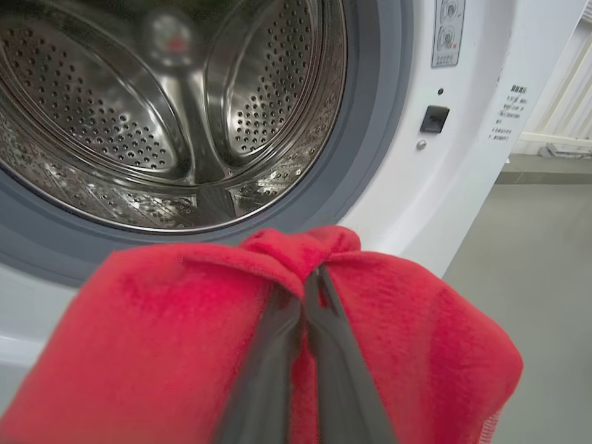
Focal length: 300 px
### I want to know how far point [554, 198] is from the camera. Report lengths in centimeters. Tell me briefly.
About 126.6 cm.

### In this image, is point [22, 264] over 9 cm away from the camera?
yes

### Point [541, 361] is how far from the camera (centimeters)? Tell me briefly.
Around 60.4 cm.

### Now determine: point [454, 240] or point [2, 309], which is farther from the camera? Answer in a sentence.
Point [454, 240] is the more distant one.

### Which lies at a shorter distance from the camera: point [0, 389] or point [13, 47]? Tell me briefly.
point [0, 389]

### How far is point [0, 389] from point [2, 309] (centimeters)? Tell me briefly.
Close to 7.6 cm.

